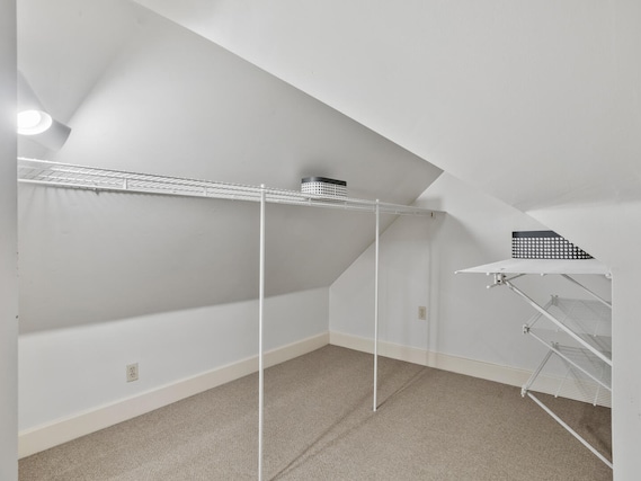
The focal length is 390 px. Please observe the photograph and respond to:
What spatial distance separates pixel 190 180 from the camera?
5.38 feet

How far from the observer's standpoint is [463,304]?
10.6ft

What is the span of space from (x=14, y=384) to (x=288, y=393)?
2.39 m

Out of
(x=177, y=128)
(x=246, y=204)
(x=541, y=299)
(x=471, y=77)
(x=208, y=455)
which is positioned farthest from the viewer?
(x=541, y=299)

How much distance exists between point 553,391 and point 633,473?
1774mm

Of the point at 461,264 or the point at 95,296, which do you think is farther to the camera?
the point at 461,264

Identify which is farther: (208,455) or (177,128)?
(208,455)

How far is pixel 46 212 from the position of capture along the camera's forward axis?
1669 mm

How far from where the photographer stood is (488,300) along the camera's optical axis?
3099 mm

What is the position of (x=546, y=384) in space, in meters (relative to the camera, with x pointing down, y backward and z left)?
(1.05, -2.84, -1.65)

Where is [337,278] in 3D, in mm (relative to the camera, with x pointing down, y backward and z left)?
(389, -3960, -173)

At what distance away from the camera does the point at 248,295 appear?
309 cm

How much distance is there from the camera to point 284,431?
227cm

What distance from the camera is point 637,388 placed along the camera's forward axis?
121 cm

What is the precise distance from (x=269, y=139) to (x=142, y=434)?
178cm

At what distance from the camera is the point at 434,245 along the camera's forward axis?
3.35 meters

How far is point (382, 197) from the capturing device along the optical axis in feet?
10.2

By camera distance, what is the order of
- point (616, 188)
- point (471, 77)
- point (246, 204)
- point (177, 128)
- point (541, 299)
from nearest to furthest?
point (471, 77)
point (616, 188)
point (177, 128)
point (246, 204)
point (541, 299)

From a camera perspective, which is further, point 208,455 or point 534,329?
point 534,329

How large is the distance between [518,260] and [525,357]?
3.54 feet

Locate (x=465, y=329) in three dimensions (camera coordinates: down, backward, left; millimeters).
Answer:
(732, -3209, -1197)

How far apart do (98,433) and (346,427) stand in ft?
4.65

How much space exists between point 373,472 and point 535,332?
171 centimetres
